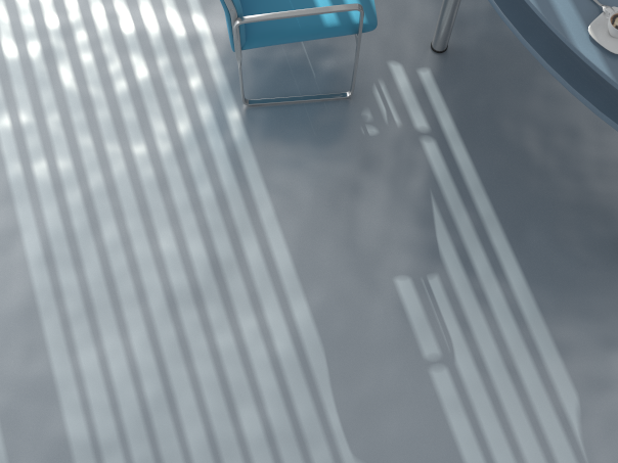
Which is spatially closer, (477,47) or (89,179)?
(89,179)

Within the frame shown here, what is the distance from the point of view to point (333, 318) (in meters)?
3.00

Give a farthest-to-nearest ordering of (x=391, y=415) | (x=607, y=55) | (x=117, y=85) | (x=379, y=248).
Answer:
1. (x=117, y=85)
2. (x=379, y=248)
3. (x=391, y=415)
4. (x=607, y=55)

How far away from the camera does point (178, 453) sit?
283 centimetres

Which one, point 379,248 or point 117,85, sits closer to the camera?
point 379,248

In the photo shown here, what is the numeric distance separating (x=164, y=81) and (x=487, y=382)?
1.56 meters

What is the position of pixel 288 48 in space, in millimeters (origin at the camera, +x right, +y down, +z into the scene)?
(-79, -679, 3375)

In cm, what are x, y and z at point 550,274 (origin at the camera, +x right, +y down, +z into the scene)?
(80, 14, 307)

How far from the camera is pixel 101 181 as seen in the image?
3.16 metres

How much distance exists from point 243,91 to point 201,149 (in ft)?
0.83

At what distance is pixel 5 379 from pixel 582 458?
184 cm

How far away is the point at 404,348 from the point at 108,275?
1015 millimetres

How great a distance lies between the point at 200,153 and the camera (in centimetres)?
321

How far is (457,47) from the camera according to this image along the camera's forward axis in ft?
11.1

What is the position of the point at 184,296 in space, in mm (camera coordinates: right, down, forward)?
(-416, 219, 3015)

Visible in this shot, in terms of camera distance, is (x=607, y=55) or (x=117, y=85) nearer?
(x=607, y=55)

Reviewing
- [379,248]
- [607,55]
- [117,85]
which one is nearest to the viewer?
[607,55]

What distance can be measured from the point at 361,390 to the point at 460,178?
83 centimetres

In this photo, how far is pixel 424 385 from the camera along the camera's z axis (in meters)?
2.92

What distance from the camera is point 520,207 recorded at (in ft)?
10.4

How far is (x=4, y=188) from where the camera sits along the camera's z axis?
3.15 metres

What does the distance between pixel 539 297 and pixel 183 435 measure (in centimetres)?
125

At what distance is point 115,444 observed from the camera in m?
2.83
